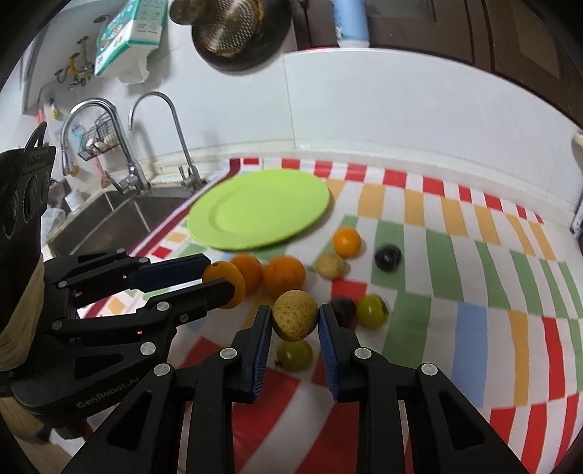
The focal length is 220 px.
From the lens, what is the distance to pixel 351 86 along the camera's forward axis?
0.995 feet

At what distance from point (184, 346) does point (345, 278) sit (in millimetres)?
175

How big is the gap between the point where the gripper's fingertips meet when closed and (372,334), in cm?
8.7

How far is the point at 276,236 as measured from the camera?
0.859 feet

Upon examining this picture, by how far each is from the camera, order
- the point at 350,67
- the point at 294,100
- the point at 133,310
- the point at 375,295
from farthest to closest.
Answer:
the point at 294,100
the point at 350,67
the point at 133,310
the point at 375,295

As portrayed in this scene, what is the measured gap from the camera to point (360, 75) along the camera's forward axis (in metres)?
0.283

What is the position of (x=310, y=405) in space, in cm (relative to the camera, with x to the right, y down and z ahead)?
(1.2, 11.5, 13.8)

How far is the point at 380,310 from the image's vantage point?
6.58 inches

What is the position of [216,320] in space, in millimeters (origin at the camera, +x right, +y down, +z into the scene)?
(-77, 68, 203)

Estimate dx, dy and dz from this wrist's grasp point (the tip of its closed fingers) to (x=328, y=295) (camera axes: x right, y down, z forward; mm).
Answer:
(31, 6, 83)

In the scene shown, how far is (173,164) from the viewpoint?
0.563 metres

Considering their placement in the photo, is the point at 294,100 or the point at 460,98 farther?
the point at 294,100

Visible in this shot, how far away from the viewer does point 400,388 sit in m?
0.060

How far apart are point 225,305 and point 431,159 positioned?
40.6 cm

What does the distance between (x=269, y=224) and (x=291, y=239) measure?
42 millimetres

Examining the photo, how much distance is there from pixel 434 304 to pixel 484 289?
77mm

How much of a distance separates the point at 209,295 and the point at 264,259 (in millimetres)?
136

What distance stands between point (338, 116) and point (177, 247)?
352mm

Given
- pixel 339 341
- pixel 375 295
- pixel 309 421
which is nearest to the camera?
pixel 339 341

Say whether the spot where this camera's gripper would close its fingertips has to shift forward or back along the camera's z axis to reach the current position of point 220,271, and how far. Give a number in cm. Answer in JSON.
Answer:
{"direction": "forward", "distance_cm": 2.1}

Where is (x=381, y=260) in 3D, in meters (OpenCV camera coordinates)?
(0.088, 0.010, 0.217)

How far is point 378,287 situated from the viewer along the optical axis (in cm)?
21.0

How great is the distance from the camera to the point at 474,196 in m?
0.304

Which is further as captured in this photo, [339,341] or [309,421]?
[309,421]

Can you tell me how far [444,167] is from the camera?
0.320m

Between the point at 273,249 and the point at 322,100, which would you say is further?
the point at 322,100

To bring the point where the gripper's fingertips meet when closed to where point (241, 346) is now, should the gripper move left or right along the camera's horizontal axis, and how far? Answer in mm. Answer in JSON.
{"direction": "left", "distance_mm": 23}
